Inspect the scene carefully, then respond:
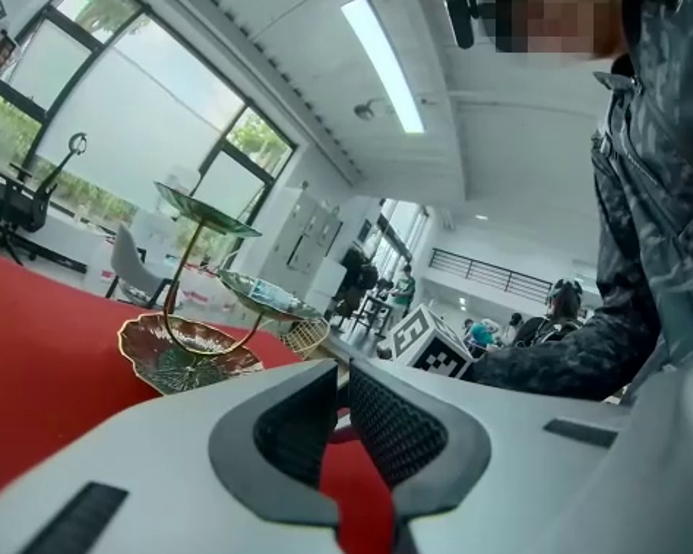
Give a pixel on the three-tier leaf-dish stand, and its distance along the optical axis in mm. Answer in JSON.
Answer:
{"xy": [190, 348], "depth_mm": 326}

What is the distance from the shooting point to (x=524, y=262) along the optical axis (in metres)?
4.03

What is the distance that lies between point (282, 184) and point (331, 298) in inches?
76.23

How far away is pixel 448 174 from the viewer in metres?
2.62

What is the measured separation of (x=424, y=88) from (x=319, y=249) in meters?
2.33

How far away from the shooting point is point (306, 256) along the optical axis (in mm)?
2963

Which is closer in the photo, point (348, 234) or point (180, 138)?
point (180, 138)

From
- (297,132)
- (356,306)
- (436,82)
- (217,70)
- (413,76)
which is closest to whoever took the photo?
(436,82)

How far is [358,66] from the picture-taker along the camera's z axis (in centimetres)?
153.9

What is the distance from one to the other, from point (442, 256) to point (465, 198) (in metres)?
2.40

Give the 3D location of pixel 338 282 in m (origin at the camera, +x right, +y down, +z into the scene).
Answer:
(-0.129, 0.096, 3.552)

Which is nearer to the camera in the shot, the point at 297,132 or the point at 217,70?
the point at 217,70

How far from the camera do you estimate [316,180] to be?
10.286 ft

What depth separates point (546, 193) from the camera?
1.97 metres

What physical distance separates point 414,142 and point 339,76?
115.9 centimetres

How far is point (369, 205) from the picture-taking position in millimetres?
4254

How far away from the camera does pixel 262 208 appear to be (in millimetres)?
2873

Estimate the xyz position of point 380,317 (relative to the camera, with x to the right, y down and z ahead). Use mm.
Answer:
(709, 858, 4565)
